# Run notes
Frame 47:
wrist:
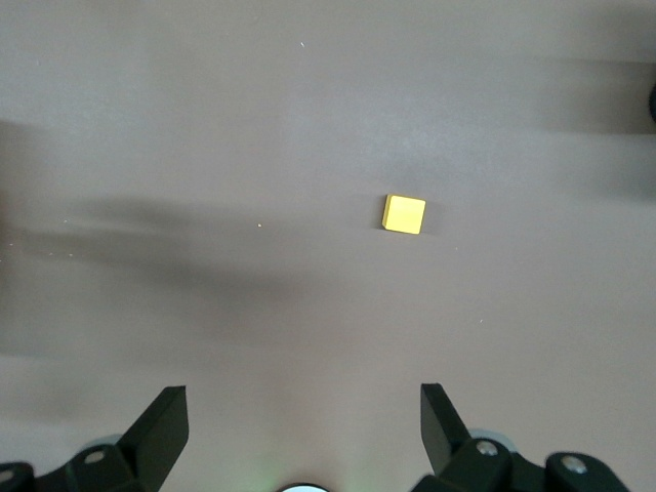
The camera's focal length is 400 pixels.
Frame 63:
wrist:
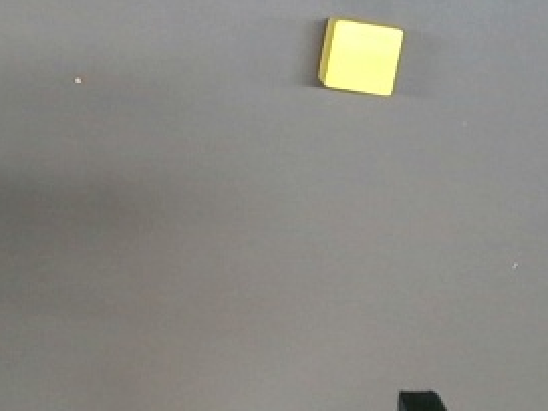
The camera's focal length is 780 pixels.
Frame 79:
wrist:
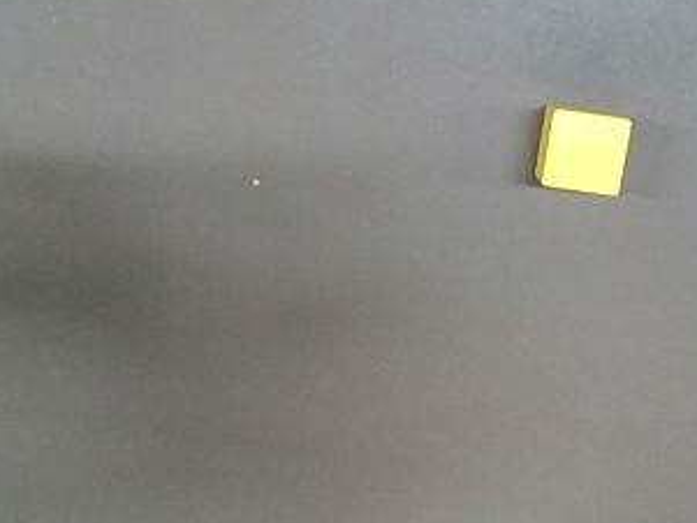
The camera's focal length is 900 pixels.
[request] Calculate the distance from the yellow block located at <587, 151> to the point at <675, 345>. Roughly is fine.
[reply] 17 cm
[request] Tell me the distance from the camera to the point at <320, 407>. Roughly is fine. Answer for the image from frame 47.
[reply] 69 cm
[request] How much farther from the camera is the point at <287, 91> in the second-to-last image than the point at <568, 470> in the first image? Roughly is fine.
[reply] 53 cm
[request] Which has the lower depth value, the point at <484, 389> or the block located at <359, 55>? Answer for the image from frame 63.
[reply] The block located at <359, 55>
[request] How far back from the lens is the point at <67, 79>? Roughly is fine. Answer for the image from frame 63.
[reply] 61 cm
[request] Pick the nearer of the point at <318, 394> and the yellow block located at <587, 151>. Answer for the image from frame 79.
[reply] The yellow block located at <587, 151>
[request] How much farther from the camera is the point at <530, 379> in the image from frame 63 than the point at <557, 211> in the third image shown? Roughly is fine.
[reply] 9 cm
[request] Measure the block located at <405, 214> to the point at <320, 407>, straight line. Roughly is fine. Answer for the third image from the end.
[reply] 37 cm
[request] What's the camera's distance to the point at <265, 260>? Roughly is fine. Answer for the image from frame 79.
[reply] 64 cm
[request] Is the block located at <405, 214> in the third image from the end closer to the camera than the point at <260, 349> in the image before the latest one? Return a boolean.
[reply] True
